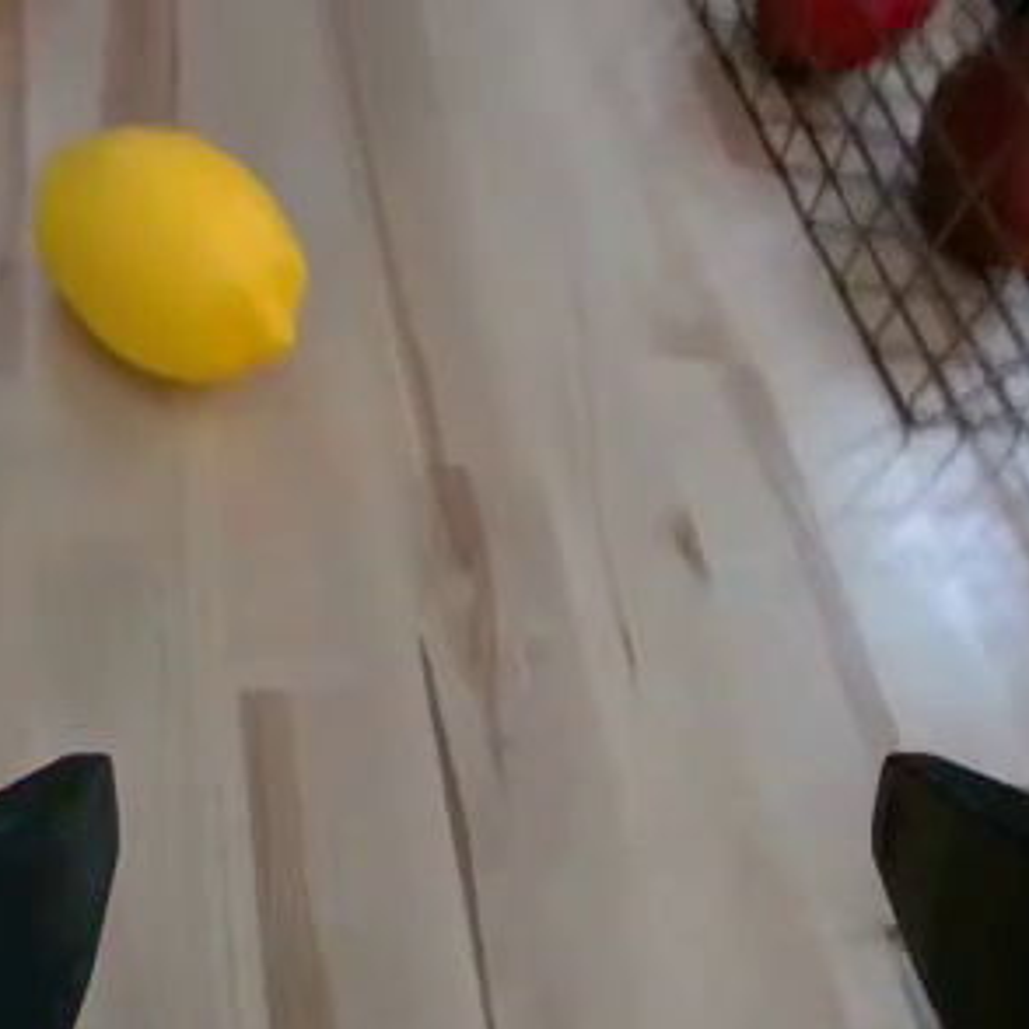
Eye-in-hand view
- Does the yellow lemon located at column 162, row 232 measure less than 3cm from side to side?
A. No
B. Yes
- A
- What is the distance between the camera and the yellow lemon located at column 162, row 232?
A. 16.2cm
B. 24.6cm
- B
